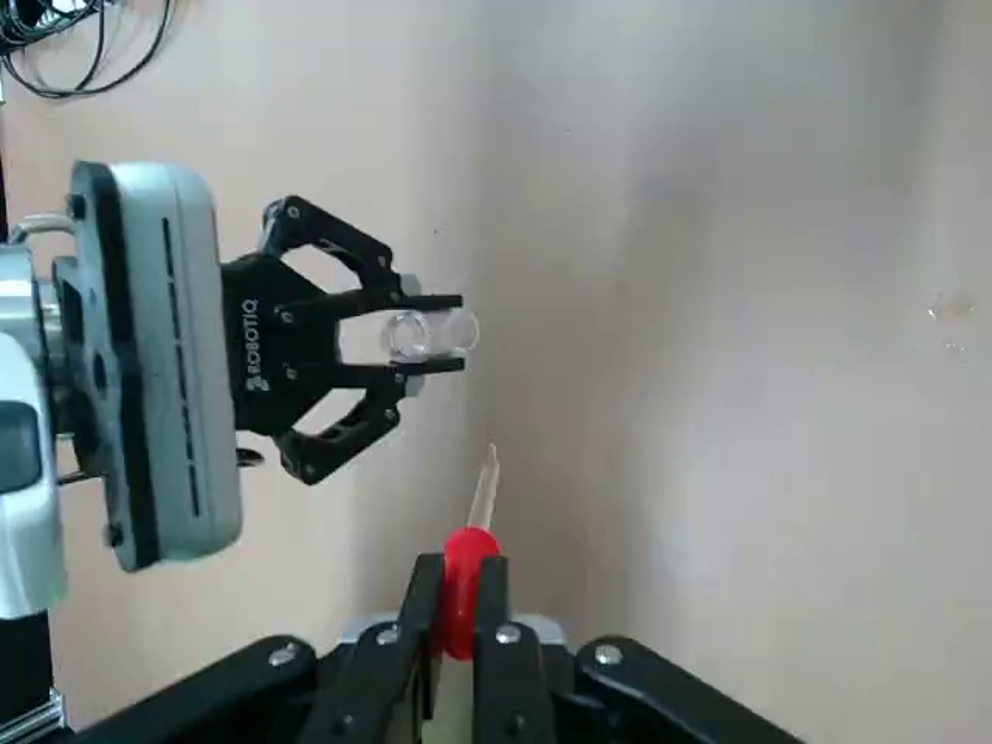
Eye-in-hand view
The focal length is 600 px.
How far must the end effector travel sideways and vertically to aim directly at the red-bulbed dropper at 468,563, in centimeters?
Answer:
right by 0.1, then up by 0.8
